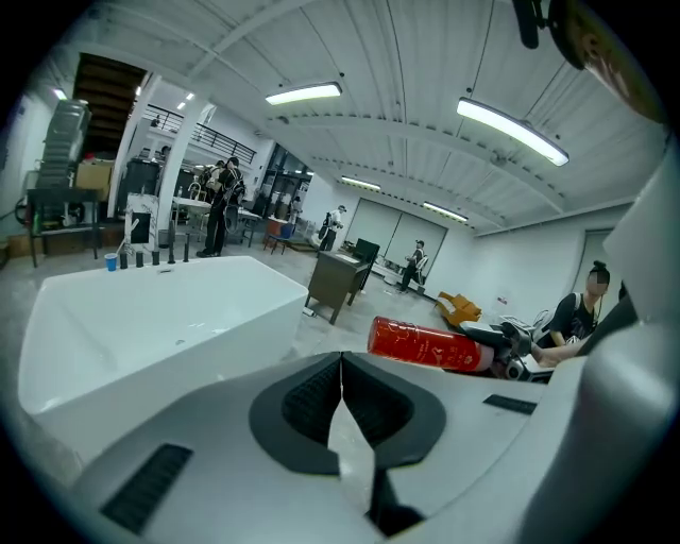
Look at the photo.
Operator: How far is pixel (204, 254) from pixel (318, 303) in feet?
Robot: The estimated distance from pixel (318, 303) to pixel (204, 254) is 6.8ft.
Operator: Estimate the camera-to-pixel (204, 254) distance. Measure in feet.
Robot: The distance between the lens and pixel (204, 254) is 7.2ft.
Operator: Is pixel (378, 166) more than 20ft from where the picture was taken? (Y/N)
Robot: N.
